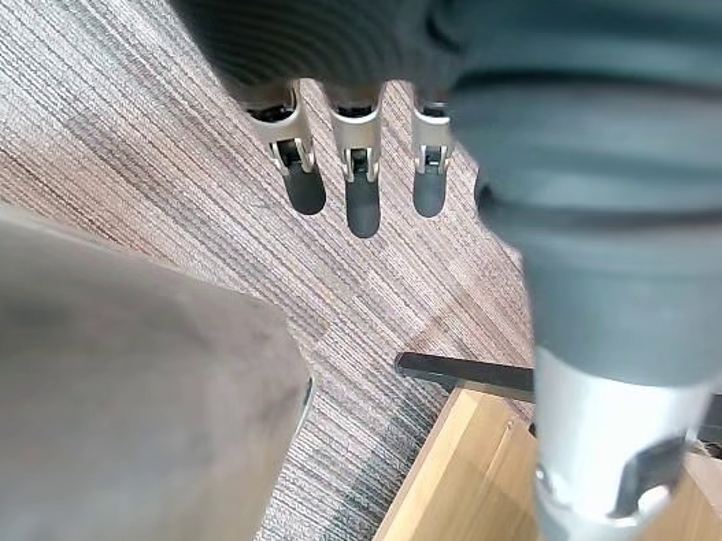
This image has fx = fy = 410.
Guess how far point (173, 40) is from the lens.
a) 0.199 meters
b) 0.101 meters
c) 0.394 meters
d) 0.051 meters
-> c)
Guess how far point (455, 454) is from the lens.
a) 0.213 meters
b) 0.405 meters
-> b)
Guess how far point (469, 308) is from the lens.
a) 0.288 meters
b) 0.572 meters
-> b)
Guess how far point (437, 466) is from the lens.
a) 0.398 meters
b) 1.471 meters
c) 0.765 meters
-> a)
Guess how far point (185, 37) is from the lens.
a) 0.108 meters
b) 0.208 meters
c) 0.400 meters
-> c)
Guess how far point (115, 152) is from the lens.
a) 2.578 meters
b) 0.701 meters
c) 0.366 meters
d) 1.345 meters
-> c)
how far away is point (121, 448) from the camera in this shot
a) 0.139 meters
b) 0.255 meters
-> a)
